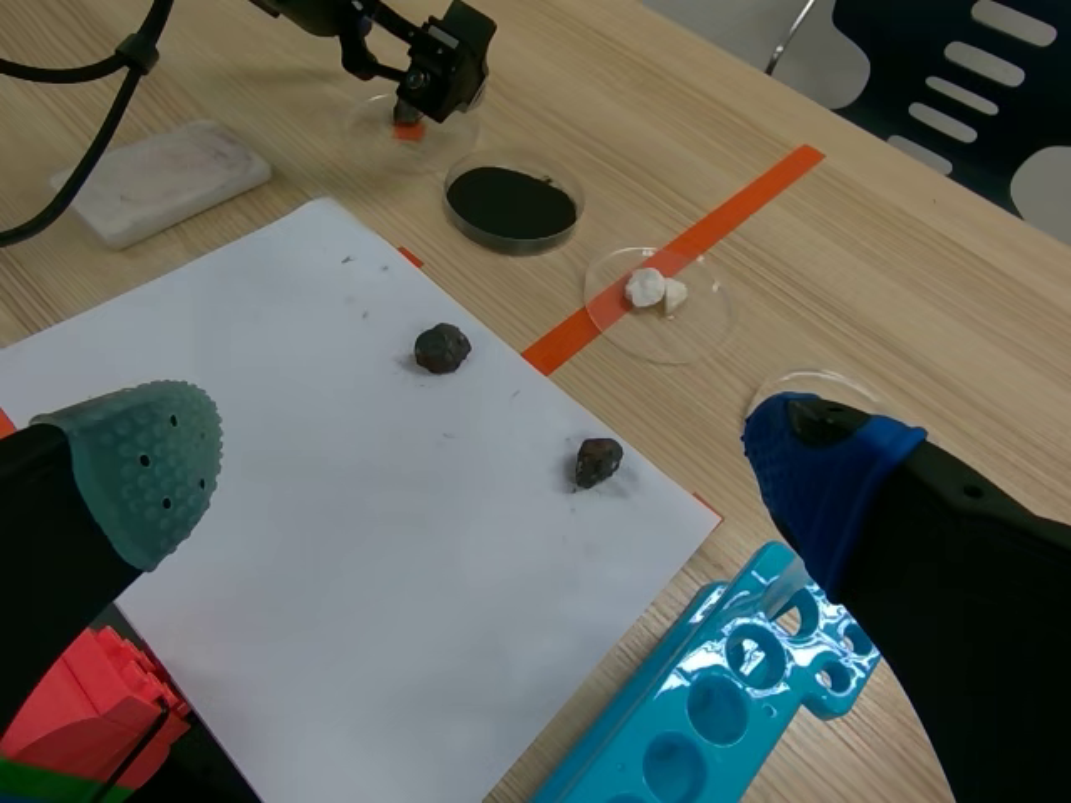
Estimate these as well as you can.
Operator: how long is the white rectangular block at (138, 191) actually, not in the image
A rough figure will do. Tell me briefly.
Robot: around 10 cm
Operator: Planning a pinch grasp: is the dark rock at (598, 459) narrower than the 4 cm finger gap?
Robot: yep
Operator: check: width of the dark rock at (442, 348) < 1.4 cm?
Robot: nope
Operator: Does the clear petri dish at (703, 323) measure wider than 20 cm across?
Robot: nope
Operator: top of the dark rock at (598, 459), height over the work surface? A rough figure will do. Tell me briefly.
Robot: It reaches 2 cm.
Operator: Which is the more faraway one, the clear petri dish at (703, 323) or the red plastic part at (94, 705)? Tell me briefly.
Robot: I'd go with the clear petri dish.
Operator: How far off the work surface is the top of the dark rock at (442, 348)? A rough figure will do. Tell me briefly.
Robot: It reaches 2 cm.
